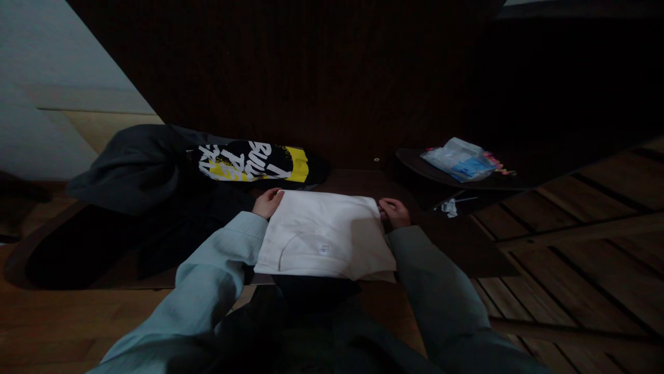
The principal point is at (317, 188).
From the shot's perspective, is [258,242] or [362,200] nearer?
[258,242]

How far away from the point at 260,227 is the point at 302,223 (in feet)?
0.293

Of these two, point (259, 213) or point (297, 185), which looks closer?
point (259, 213)

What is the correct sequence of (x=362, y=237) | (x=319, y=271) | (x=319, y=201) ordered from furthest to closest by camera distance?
(x=319, y=201) > (x=362, y=237) > (x=319, y=271)

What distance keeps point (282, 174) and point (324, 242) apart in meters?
0.254

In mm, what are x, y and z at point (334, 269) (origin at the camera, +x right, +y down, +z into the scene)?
(32, 203, 304)

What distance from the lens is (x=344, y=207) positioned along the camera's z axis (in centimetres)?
41.6

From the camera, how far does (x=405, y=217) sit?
37.9 centimetres

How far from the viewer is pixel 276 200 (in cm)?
39.0

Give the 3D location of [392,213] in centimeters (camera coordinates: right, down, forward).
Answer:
(18.0, 8.1, 38.8)

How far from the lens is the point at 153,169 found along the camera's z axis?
1.157 feet

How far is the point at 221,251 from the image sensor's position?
0.277 meters

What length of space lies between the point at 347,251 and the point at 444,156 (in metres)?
0.414

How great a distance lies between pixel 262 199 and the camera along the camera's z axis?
381 mm

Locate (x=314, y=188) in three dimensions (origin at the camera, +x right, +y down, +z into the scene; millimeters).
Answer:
(-10, 2, 501)

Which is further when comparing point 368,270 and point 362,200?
point 362,200

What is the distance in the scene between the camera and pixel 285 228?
1.141ft

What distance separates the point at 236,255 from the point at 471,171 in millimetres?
568

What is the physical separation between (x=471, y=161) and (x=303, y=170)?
16.97 inches

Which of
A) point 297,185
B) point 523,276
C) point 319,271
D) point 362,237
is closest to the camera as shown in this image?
point 319,271

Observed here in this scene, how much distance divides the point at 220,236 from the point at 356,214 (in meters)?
0.299

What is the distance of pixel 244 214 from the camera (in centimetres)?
34.4

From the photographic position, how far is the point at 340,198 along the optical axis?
0.439 metres
